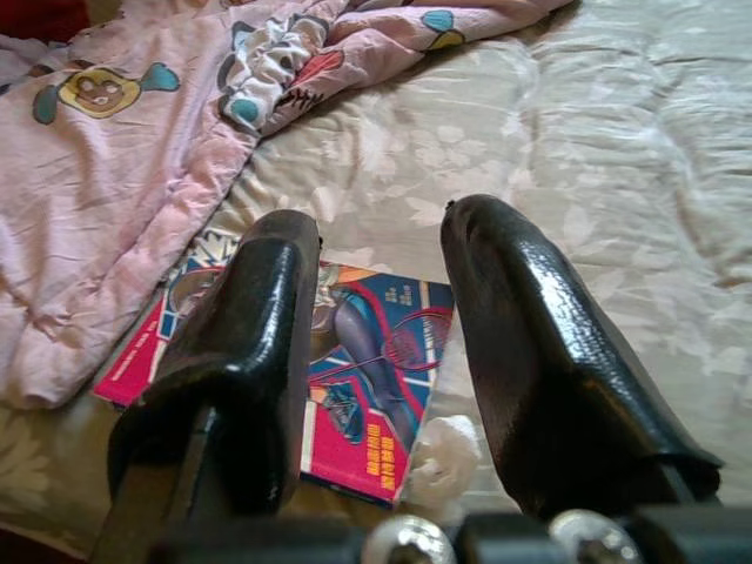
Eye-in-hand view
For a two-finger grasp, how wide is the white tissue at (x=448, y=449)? About 34mm.
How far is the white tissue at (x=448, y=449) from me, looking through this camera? About 255mm.
